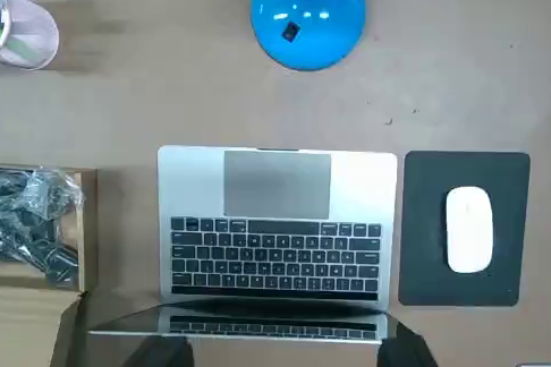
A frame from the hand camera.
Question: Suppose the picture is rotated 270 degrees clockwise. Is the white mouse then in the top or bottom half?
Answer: Top.

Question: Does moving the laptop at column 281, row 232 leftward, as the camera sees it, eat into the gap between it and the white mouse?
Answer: No.

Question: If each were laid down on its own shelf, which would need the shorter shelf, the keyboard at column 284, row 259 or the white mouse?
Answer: The white mouse.

